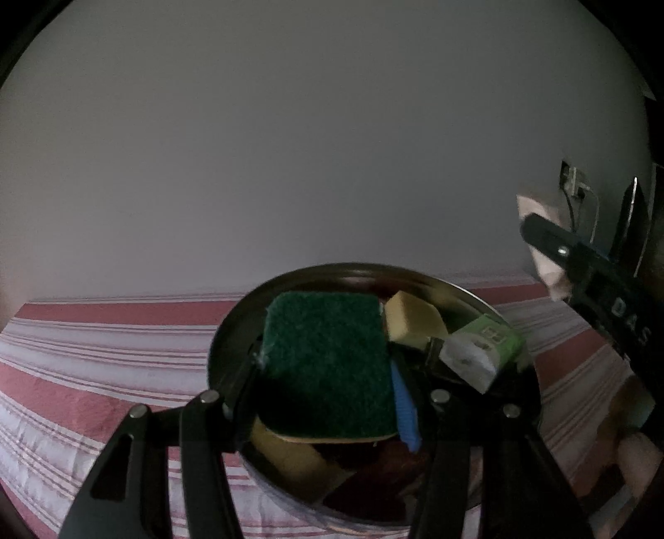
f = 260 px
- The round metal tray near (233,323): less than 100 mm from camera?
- No
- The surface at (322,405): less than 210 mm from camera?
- Yes
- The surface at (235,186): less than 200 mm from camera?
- No
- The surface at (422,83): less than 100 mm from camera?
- No
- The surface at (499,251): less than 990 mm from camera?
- Yes
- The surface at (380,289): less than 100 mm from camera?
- No
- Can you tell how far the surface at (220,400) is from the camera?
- The distance from the camera to the surface at (220,400) is 70 mm.
